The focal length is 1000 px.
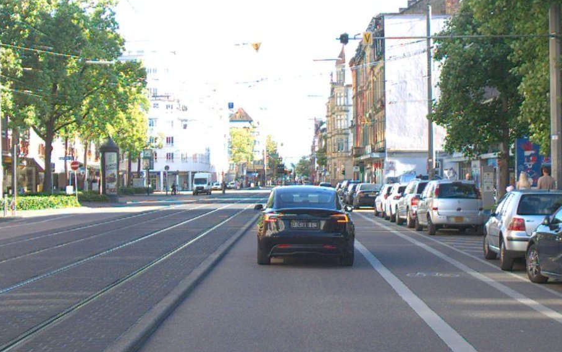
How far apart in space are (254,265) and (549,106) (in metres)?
16.8

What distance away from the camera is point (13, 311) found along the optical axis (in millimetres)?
12313

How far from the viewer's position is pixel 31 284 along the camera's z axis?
15605mm

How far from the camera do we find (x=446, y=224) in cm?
2995

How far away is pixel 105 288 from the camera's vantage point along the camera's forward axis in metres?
14.7

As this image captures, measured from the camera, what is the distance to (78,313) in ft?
39.8

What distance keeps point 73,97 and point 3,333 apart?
6839 centimetres

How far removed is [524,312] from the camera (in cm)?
1260

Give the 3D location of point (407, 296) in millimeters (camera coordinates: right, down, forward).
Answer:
(1814, 1636, 14168)

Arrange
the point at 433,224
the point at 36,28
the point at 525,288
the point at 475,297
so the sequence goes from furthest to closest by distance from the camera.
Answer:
the point at 36,28, the point at 433,224, the point at 525,288, the point at 475,297

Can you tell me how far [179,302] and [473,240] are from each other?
16314 mm

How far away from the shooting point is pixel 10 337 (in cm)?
1030

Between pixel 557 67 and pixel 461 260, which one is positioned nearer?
pixel 461 260

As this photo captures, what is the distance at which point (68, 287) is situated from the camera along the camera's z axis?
15.0 m

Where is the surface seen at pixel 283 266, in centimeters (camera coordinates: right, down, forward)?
(5, 165, 1915)

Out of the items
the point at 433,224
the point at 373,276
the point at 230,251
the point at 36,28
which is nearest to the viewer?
the point at 373,276

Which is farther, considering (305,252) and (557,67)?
(557,67)

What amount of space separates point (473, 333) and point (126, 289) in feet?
19.0

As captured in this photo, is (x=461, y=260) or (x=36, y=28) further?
(x=36, y=28)

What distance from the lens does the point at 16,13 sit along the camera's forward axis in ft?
225

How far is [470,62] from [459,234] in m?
14.6

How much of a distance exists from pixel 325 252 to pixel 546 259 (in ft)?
13.2

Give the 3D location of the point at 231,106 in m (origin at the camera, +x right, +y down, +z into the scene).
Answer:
(-2.79, -3.76, 56.71)
